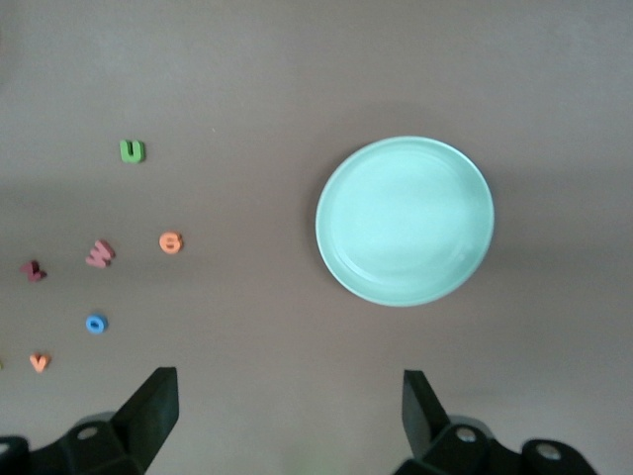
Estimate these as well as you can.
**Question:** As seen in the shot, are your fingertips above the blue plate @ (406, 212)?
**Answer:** no

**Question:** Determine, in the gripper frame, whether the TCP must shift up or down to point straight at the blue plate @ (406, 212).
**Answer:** up

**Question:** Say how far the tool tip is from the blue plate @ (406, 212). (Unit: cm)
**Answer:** 31.7 centimetres

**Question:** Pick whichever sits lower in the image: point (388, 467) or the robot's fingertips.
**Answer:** point (388, 467)

